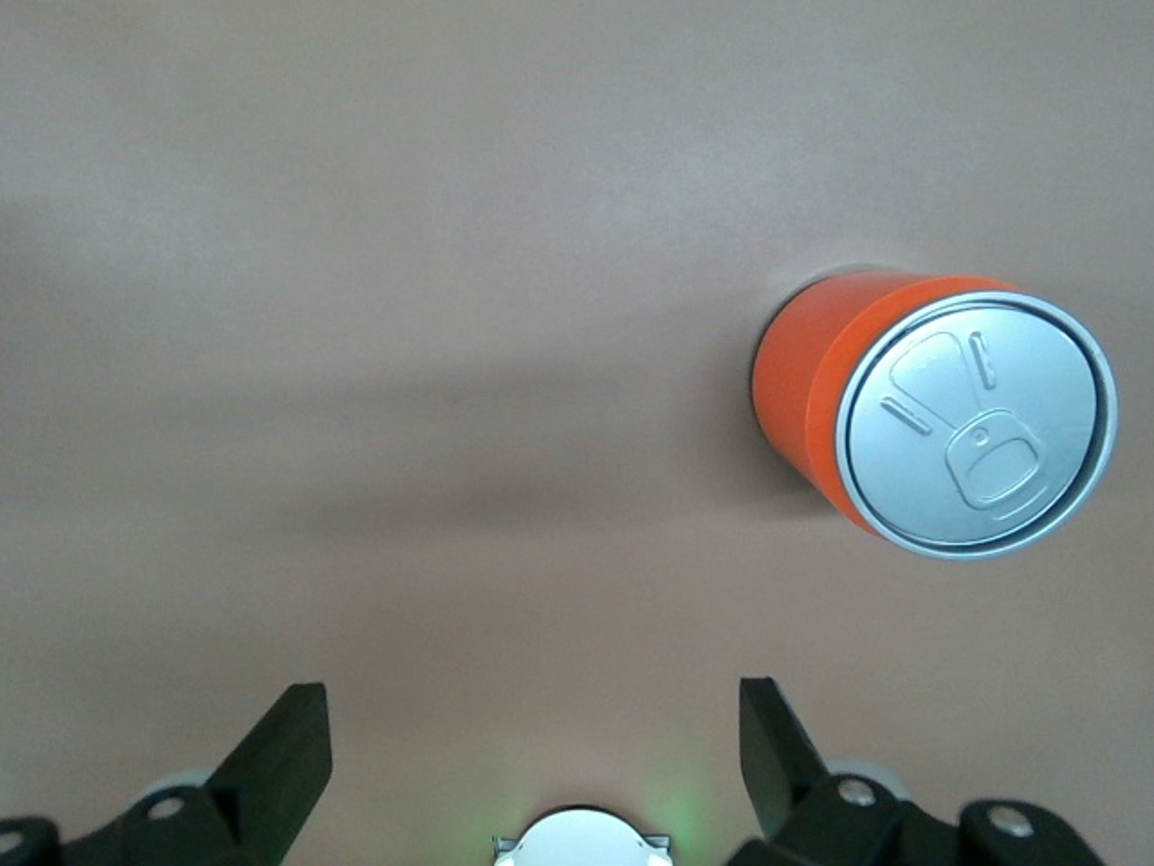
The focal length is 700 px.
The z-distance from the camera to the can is 41 cm.
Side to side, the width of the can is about 16 cm.
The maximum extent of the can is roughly 25 cm.
